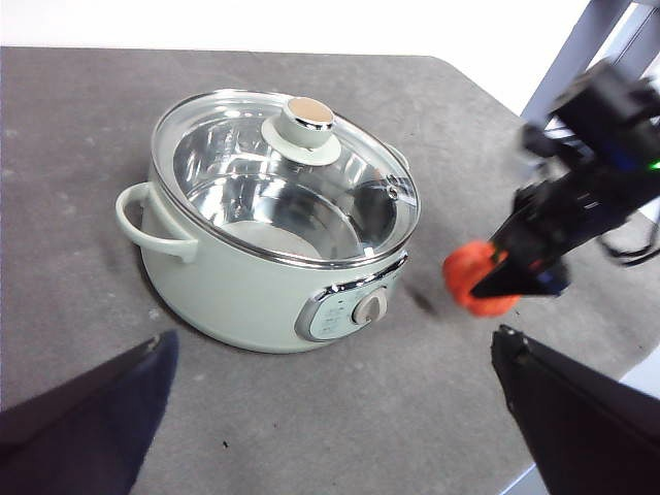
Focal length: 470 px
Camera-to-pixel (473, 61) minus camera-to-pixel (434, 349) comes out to 80.0 centimetres.
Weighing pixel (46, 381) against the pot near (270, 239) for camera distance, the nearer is pixel (46, 381).
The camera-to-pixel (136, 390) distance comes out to 10.6 centimetres.
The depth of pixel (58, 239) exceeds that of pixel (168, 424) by 9.1 centimetres.
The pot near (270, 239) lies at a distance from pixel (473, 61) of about 103.1 centimetres.
